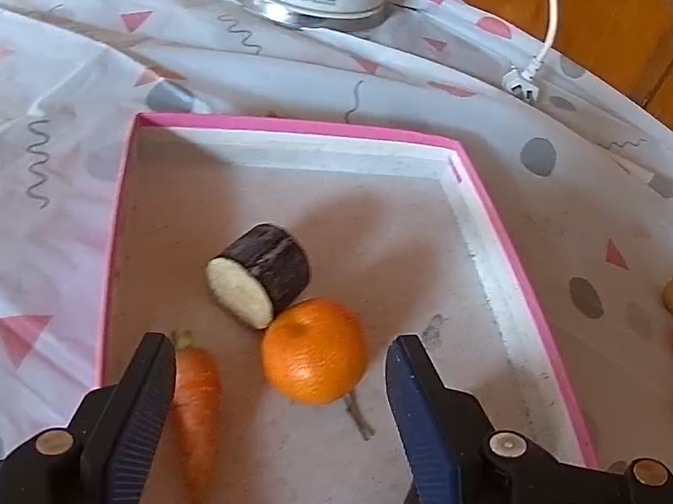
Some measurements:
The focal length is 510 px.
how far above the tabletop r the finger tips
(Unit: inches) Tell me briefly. The fingertips are 2.9 inches off the tabletop.
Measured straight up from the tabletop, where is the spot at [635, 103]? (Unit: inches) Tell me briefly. Measured up from the tabletop, the spot at [635, 103] is at 1.0 inches.
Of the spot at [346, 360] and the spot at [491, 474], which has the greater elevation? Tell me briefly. The one that's higher is the spot at [491, 474].
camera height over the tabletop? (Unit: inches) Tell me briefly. The camera is 7.5 inches above the tabletop.
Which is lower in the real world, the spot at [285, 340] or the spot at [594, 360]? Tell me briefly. Of the spot at [285, 340] and the spot at [594, 360], the spot at [594, 360] is lower.
